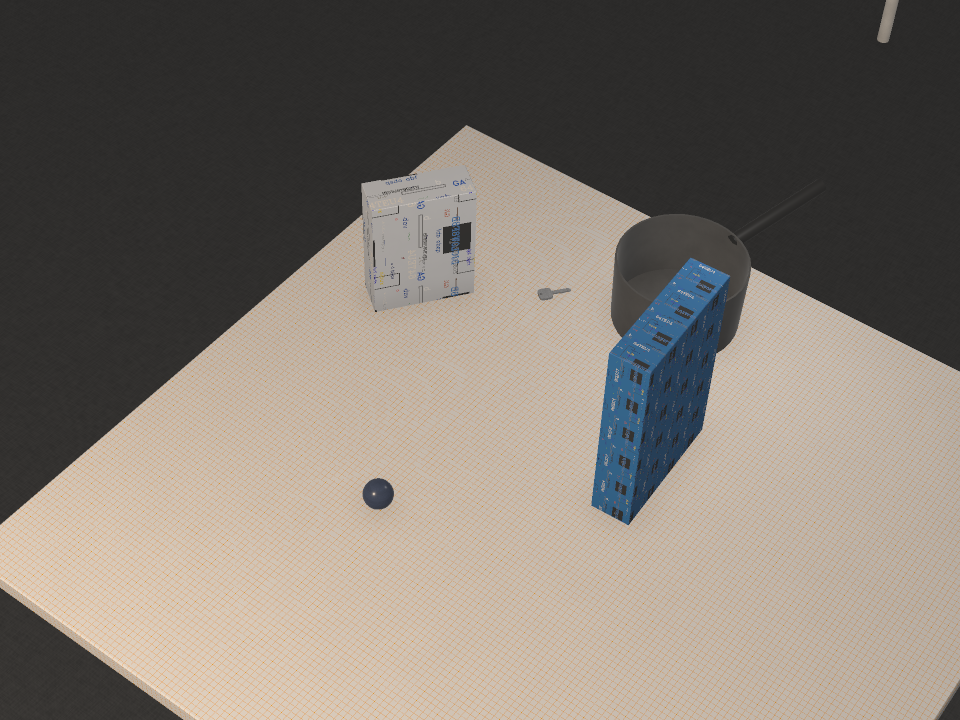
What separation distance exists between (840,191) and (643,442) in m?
1.680

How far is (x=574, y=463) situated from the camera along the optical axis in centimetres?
242.8

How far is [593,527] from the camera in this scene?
7.722 feet

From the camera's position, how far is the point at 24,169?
146.89 inches

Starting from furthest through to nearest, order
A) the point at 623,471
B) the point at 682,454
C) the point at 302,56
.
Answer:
the point at 302,56
the point at 682,454
the point at 623,471

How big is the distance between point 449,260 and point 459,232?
0.056 m

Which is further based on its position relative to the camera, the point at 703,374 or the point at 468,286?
the point at 468,286

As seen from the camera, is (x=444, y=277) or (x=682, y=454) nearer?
(x=682, y=454)

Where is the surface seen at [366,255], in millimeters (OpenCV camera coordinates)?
(-169, -156, 2585)

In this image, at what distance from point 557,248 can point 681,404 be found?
0.488 m

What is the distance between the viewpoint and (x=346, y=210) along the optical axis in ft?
12.036

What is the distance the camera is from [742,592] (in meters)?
2.288

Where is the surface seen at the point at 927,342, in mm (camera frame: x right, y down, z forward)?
(891, -35, 3451)

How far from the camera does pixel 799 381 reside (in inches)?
100.06

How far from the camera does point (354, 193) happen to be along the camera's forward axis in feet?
12.155

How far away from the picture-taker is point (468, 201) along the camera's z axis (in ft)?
8.210

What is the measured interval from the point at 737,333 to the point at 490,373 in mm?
382
